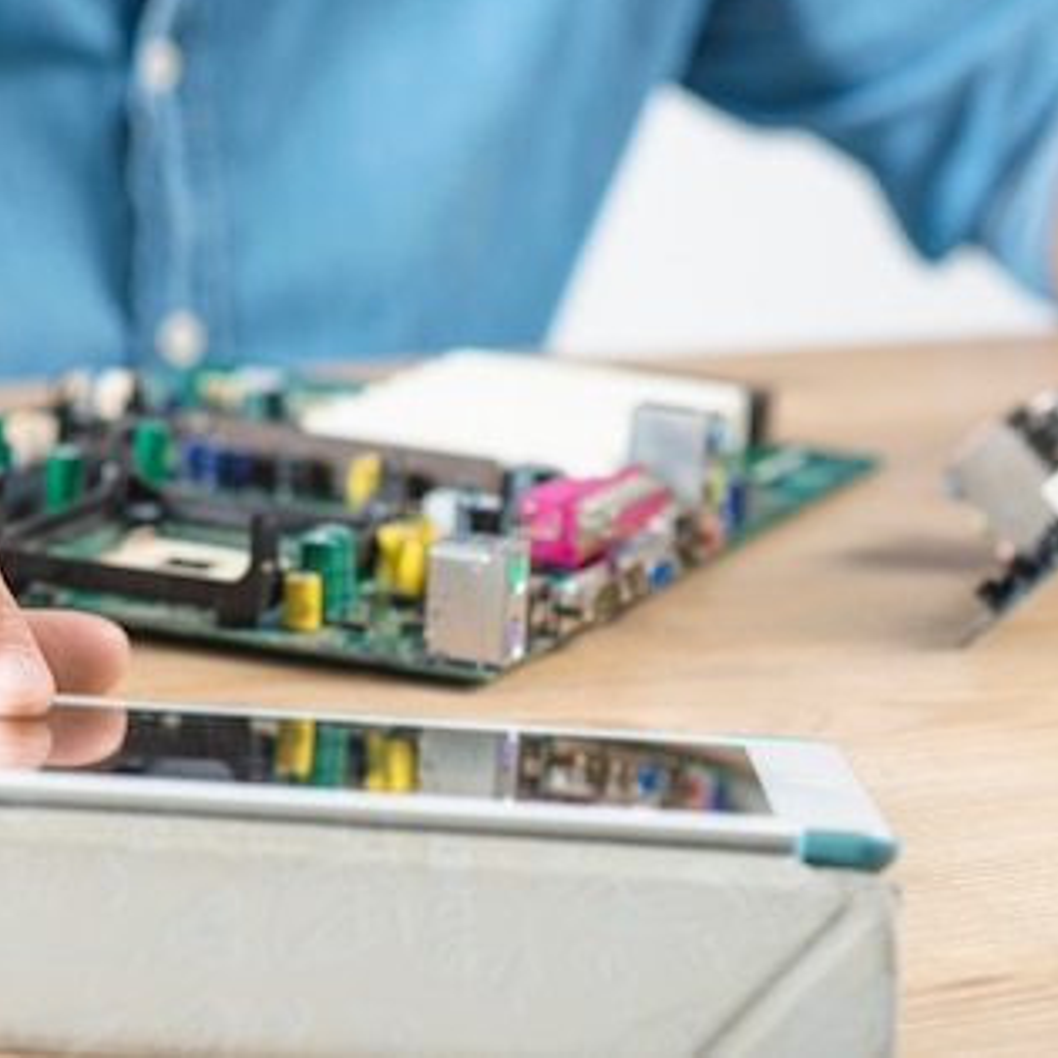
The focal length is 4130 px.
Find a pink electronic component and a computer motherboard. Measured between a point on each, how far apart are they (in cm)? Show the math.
Pink electronic component: pixel (586, 515), depth: about 83.7 cm
Computer motherboard: pixel (374, 502), depth: about 86.5 cm
Offset across the image: about 4.2 cm
Depth offset = 86.5 - 83.7 = 2.8 cm
Straight-line distance = sqrt(offset across the image^2 + depth offset^2) = sqrt(4.2^2 + 2.8^2) = 5.0 cm
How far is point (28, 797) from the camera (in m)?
0.65
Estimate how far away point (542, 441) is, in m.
0.90
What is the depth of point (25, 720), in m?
0.69
